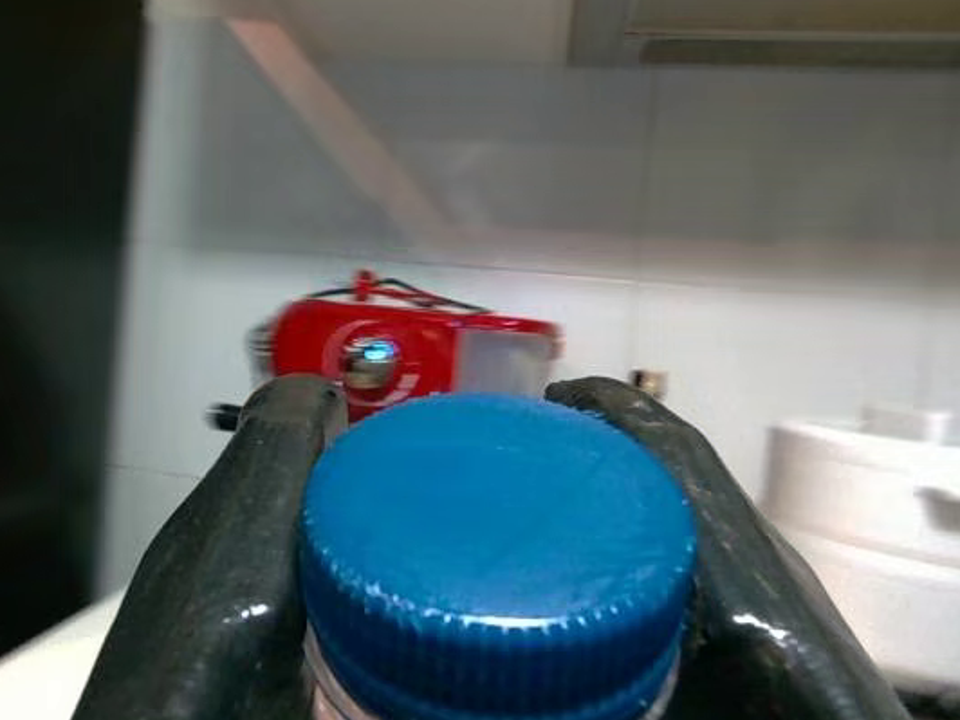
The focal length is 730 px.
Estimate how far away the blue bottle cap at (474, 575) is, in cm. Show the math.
Physical span ~ 3.1 cm
Edge pixels: (301, 555), (686, 601)
Apparent span = sqrt((686 - 301)**2 + (601 - 555)**2) = 388 px
Depth = focal length * physical span / apparent span = 730 * 3.1 / 388 = 5.8 cm
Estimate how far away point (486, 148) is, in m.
0.841
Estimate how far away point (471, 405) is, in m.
0.074
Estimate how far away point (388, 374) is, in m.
0.597
